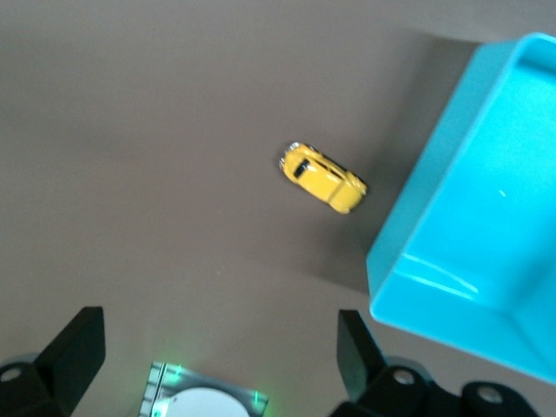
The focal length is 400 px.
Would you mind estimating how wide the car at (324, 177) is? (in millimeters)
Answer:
Roughly 47 millimeters.
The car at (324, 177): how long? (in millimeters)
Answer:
About 108 millimeters.
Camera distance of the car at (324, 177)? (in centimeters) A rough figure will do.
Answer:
46 centimeters or so.
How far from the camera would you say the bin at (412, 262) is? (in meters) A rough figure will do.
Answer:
Its depth is about 0.52 meters.
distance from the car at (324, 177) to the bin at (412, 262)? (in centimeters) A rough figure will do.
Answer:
18 centimeters or so.
